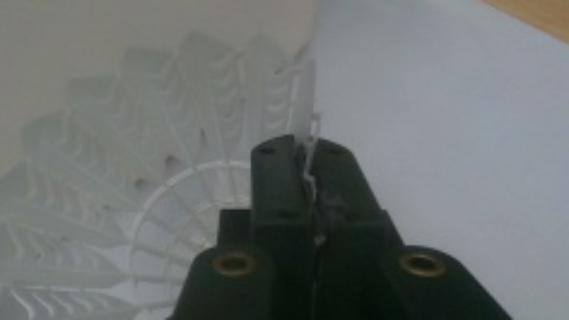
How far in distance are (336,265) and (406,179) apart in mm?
209

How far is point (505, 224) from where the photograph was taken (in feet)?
0.879

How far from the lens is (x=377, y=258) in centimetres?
7.4

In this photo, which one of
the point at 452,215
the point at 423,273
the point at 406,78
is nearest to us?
the point at 423,273

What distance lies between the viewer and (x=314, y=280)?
8.1 centimetres

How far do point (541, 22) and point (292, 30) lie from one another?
20.0 cm

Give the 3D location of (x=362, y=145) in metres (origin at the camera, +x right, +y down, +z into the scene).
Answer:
(0.042, -0.008, 0.292)

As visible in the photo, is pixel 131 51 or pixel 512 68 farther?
pixel 512 68

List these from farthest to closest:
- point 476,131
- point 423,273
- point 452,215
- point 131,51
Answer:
point 476,131, point 452,215, point 131,51, point 423,273

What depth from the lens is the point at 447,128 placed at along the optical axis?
0.300 metres

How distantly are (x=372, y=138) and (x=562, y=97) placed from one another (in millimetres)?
117

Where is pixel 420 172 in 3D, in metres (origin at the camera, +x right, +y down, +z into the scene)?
(0.071, 0.006, 0.283)

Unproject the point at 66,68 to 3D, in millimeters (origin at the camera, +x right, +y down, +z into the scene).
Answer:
(-75, -32, 175)

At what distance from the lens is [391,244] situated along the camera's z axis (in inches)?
3.17

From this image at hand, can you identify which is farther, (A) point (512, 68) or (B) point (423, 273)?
(A) point (512, 68)

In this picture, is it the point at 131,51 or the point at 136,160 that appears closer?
the point at 136,160

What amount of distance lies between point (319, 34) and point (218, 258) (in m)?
0.284

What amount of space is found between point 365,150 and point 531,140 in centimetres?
9.2

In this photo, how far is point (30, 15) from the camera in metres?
0.150

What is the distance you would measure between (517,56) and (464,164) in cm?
9.4

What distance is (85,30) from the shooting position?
0.559 feet

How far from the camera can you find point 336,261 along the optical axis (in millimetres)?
79

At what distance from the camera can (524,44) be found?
0.338m
